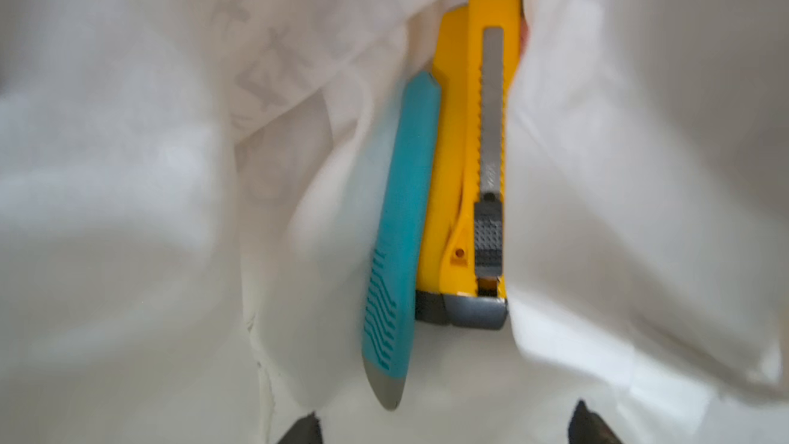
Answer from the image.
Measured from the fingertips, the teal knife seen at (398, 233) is 10 cm away.
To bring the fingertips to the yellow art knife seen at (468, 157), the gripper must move 1 cm to the right, 3 cm up and 12 cm forward.
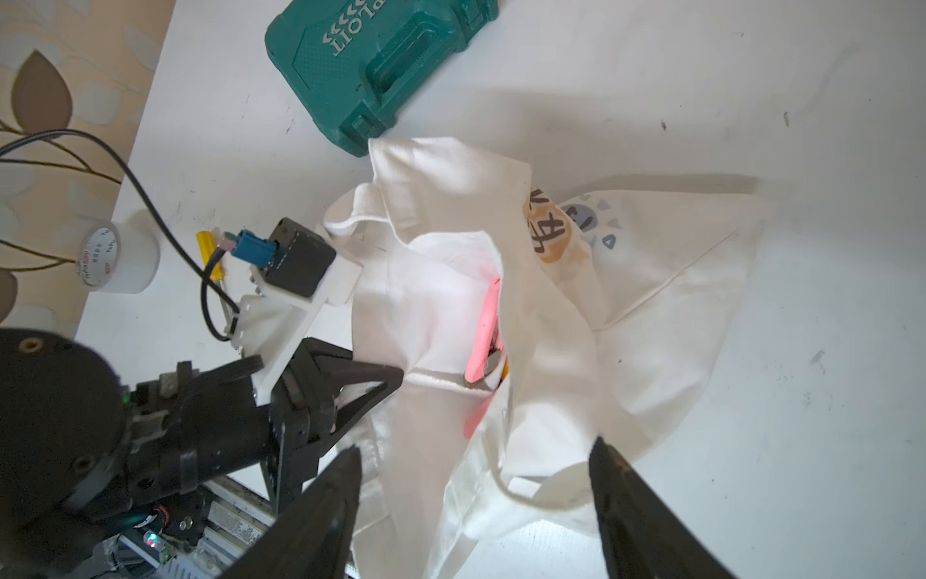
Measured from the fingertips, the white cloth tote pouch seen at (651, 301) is 22 cm away.
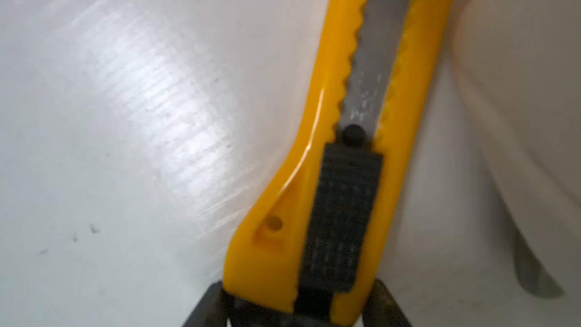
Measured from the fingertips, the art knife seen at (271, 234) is 3 cm away.
